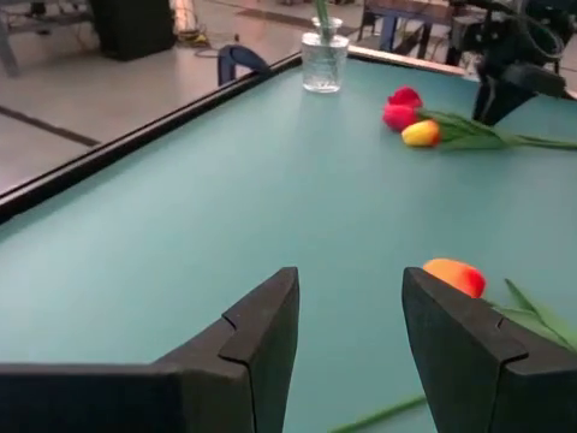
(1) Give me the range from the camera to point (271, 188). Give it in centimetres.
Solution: About 39.3 centimetres.
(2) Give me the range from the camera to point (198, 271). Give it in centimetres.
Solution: About 30.3 centimetres.
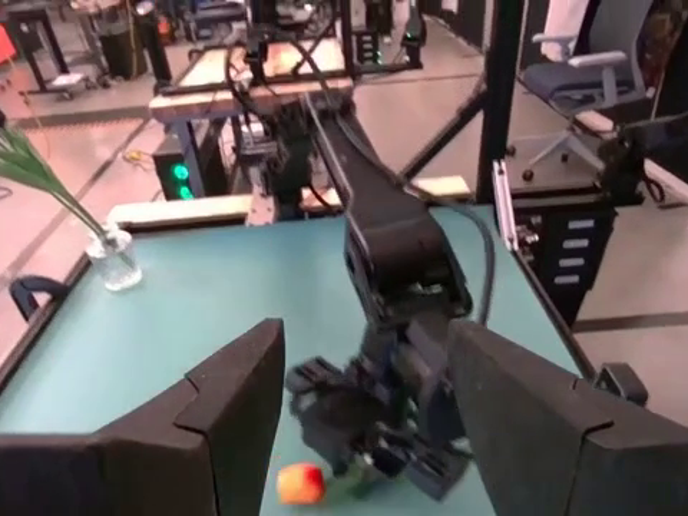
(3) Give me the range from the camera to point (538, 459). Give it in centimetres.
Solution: About 7.0 centimetres.
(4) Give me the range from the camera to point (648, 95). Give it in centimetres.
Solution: About 254.4 centimetres.
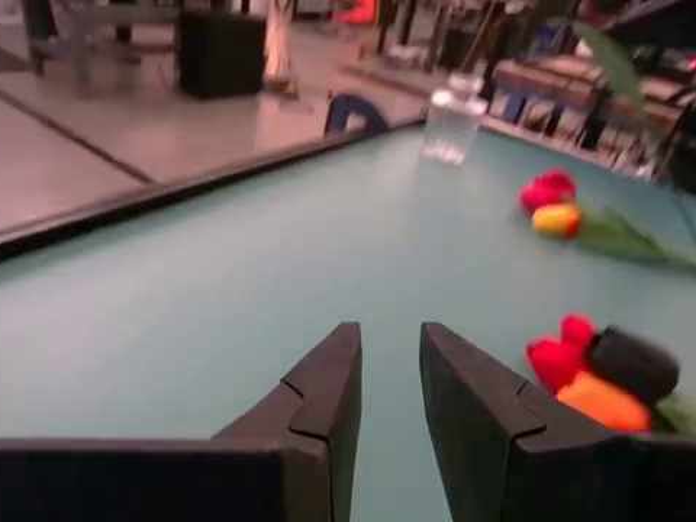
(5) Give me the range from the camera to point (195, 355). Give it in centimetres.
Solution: About 26.8 centimetres.
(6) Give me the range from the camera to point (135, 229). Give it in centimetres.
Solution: About 36.4 centimetres.
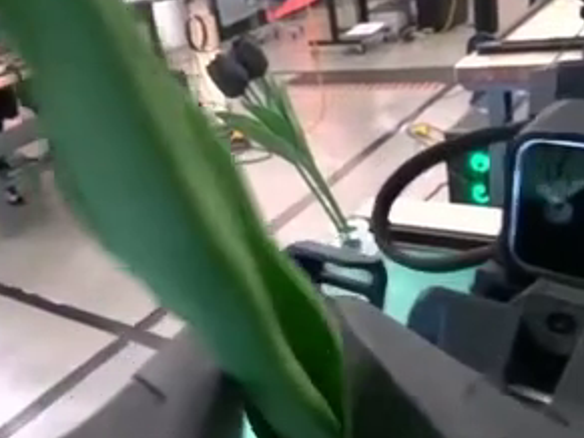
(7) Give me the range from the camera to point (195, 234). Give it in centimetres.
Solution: About 7.2 centimetres.
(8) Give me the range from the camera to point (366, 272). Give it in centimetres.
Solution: About 21.8 centimetres.
